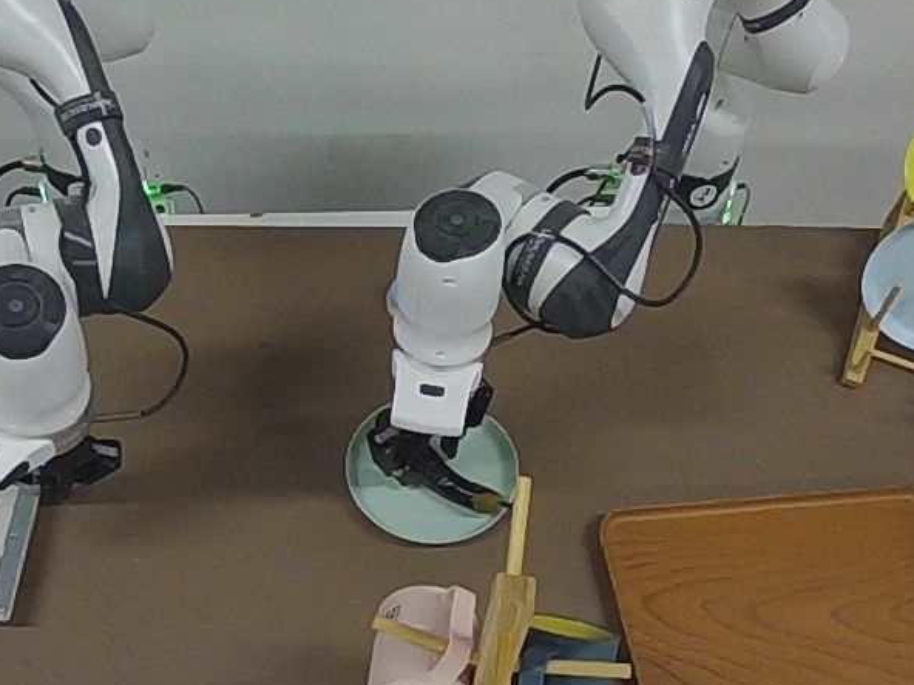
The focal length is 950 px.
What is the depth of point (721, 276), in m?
1.20
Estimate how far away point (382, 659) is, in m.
0.71
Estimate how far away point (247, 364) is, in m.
1.11
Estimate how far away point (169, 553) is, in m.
0.97
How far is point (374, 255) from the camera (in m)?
1.22
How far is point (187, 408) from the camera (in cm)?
107.2
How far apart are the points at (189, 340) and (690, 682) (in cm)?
66.6
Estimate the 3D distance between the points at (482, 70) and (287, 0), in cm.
38.0
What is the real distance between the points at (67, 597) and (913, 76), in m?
1.80
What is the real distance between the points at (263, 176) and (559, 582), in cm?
126.6
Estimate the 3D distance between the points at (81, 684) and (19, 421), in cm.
28.4
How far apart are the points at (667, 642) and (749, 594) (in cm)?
10.4
